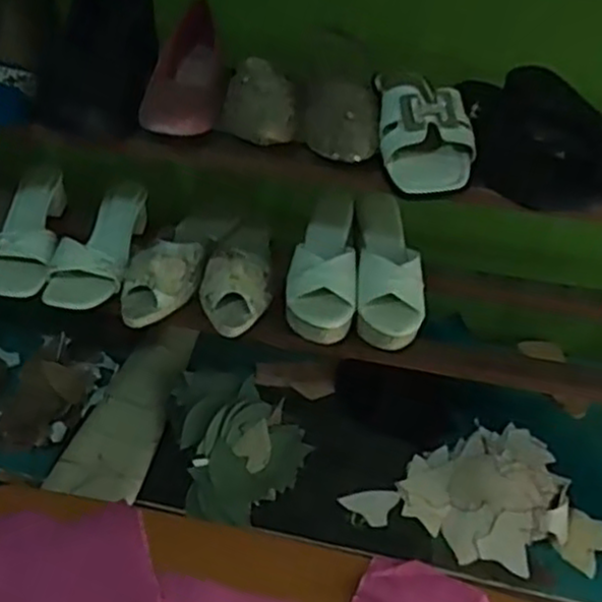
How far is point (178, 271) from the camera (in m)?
0.938
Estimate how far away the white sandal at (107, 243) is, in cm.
97.7
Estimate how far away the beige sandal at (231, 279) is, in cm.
95.6
